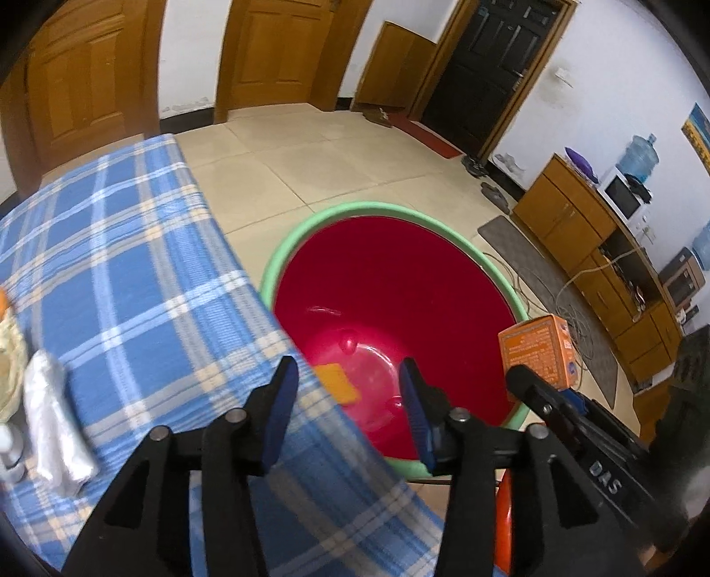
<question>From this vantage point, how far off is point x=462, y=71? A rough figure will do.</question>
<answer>Around 1740 millimeters.</answer>
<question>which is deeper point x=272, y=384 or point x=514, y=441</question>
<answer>Point x=272, y=384.</answer>
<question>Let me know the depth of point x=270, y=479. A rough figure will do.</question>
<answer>Around 101 millimeters.</answer>
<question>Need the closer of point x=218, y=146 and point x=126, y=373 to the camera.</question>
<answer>Point x=126, y=373.</answer>
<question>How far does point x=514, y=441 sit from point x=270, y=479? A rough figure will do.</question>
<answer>Around 104 millimeters.</answer>
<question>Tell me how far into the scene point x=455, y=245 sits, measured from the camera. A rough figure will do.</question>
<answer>Around 275 millimeters.</answer>
